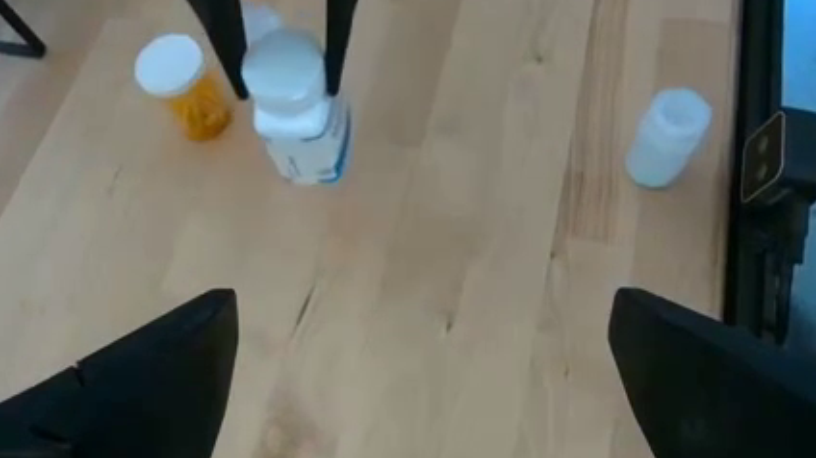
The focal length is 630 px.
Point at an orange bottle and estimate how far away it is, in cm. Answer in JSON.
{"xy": [176, 77], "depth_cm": 39.4}
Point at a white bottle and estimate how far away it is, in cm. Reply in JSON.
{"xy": [301, 114], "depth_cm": 29.5}
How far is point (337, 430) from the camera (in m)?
0.353
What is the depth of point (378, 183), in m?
0.415
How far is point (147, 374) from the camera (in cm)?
7.6
